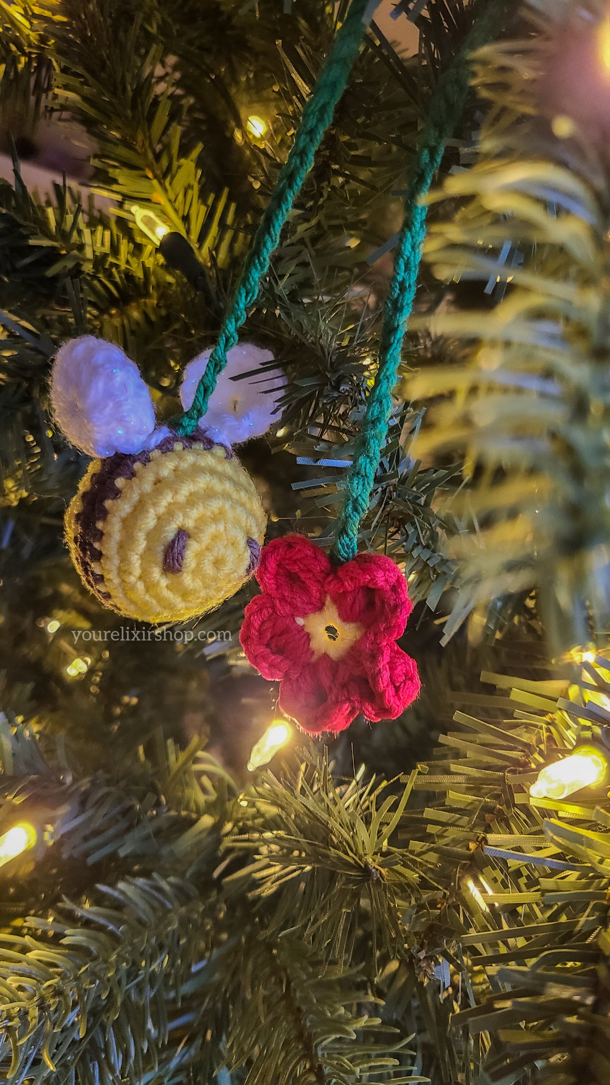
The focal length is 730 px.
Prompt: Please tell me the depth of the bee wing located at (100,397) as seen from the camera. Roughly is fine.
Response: around 175 millimeters

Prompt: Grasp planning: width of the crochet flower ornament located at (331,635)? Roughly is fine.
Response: around 49 millimeters

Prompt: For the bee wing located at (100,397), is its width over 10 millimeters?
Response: yes

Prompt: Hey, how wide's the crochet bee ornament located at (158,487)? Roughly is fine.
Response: around 55 millimeters

